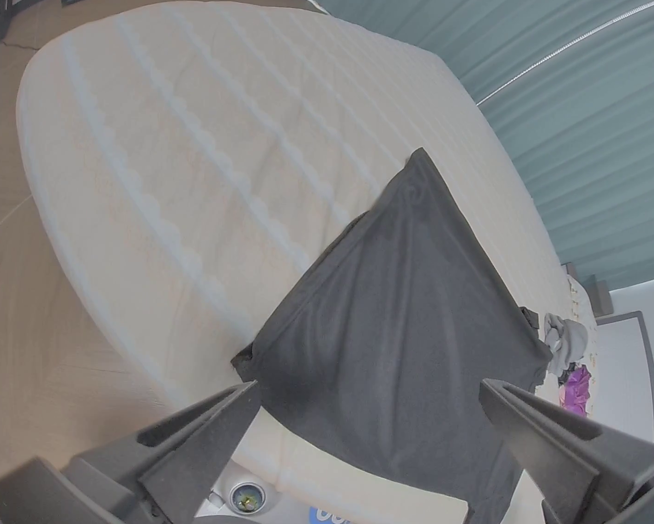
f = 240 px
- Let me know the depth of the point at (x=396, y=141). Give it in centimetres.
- 37.2cm
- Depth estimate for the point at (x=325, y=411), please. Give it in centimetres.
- 18.2cm
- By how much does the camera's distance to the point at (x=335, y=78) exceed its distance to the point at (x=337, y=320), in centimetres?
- 12.9cm
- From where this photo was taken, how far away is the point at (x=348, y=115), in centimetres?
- 32.7cm
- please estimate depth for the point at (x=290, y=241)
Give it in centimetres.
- 22.5cm
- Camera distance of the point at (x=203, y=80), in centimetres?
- 22.2cm
